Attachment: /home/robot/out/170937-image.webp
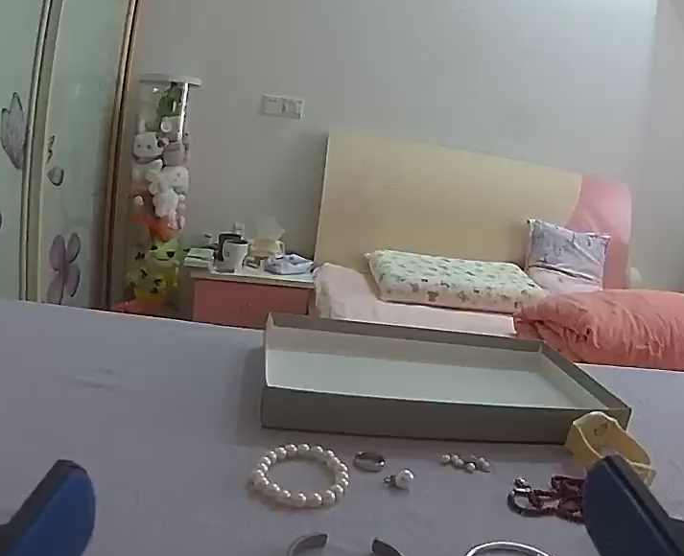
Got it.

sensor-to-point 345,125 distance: 8.2 ft
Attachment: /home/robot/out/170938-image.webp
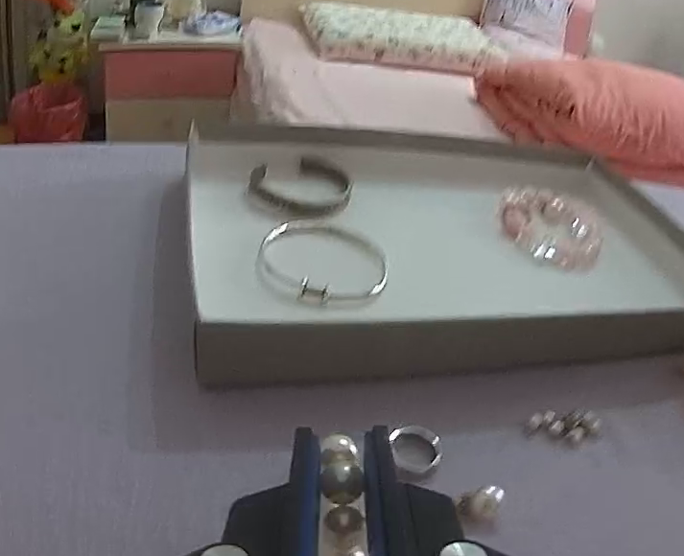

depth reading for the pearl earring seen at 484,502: 0.7 ft
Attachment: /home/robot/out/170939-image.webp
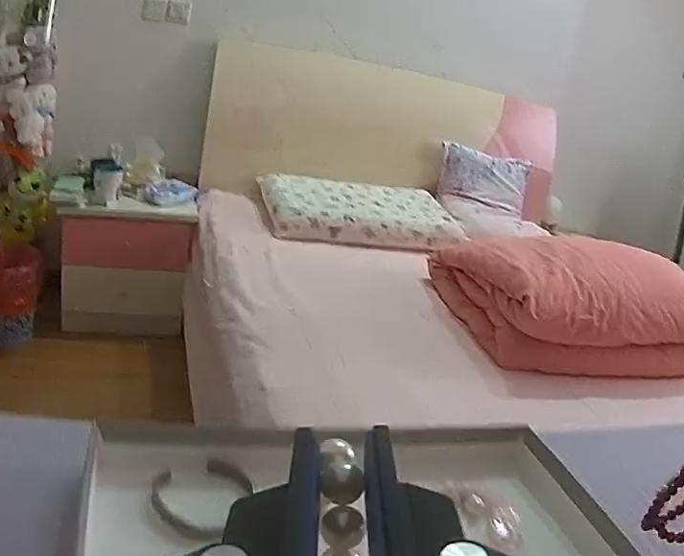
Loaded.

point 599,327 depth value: 4.2 ft
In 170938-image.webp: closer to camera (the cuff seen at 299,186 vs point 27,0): the cuff seen at 299,186
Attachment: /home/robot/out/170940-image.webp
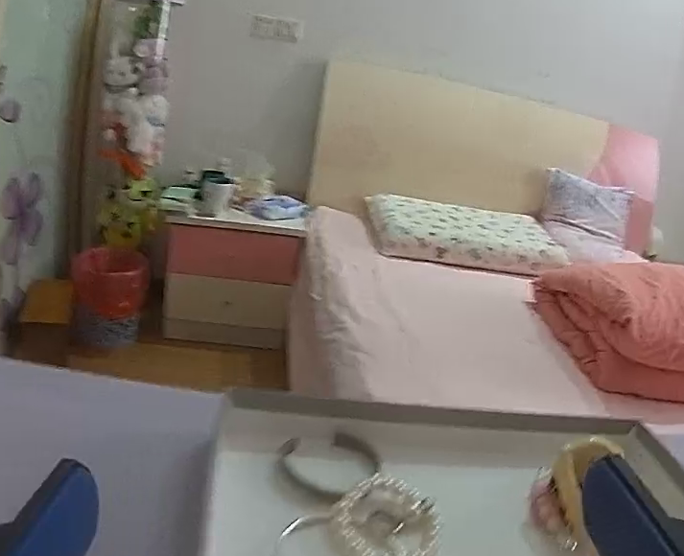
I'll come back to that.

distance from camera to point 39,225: 5.8 ft
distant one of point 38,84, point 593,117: point 593,117
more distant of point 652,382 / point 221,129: point 221,129
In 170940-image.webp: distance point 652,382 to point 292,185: 5.0 ft
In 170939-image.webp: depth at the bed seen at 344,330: 4.4 ft
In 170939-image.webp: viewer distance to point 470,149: 7.6 ft
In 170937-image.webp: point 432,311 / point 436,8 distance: 4.5 ft
